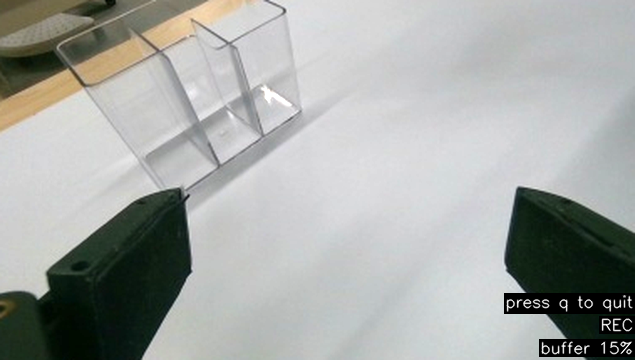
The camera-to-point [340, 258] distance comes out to 21.7 centimeters.
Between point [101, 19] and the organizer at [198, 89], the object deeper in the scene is point [101, 19].
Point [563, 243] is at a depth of 7.7 centimeters.
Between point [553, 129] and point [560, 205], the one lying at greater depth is point [553, 129].
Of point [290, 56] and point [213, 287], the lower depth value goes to point [213, 287].
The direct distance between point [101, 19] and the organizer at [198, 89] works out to 194.5 centimeters.
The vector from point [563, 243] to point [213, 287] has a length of 18.5 centimeters.
